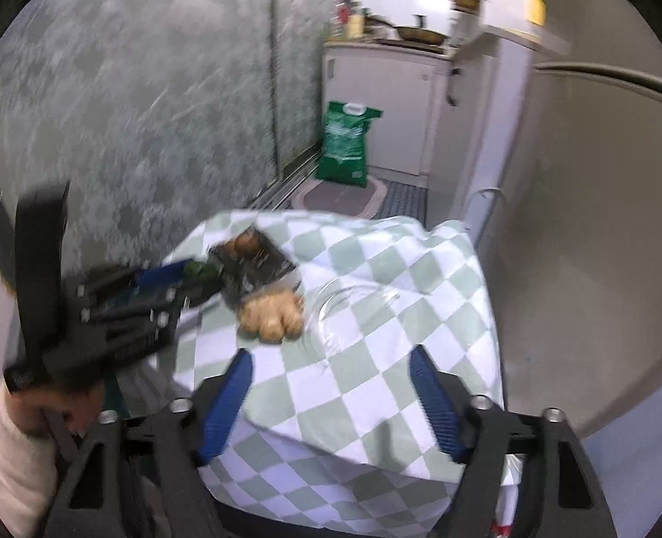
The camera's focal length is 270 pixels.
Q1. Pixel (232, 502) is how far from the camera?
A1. 16.6 centimetres

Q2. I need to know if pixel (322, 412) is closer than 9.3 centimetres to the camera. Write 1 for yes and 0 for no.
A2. 0

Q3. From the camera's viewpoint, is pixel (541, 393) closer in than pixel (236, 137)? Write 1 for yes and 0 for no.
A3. 1

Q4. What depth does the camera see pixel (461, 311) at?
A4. 18.8 centimetres

